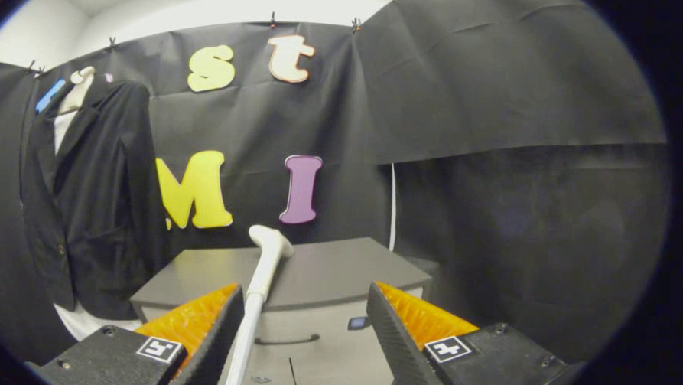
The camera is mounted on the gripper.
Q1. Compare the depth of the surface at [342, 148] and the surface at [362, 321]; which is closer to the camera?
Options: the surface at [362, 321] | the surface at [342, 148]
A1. the surface at [362, 321]

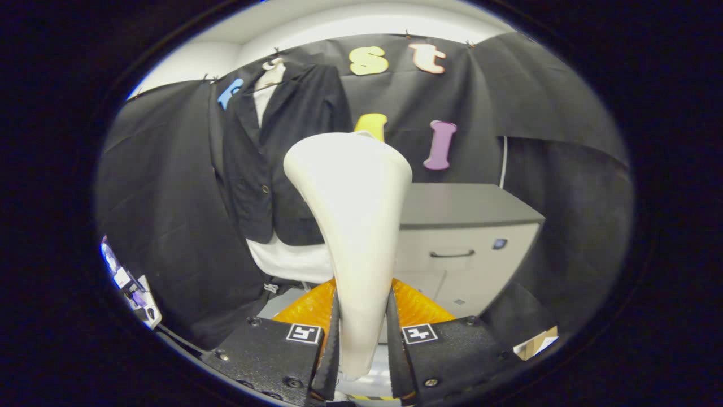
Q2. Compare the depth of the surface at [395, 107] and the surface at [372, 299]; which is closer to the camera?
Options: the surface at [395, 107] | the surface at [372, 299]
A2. the surface at [372, 299]

